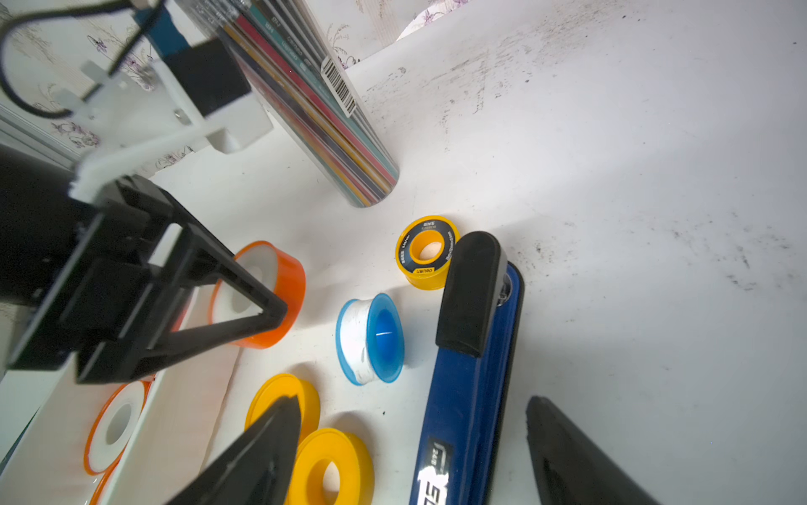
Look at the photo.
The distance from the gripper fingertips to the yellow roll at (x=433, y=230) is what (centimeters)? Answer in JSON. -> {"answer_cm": 15.0}
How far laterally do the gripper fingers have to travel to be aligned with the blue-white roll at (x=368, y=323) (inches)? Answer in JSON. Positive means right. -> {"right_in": -0.9}
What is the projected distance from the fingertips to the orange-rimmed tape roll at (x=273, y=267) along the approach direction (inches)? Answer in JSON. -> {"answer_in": 4.4}
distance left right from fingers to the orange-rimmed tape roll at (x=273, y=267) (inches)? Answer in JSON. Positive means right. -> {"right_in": -3.8}
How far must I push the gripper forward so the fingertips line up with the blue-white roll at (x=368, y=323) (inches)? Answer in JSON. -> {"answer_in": 2.9}
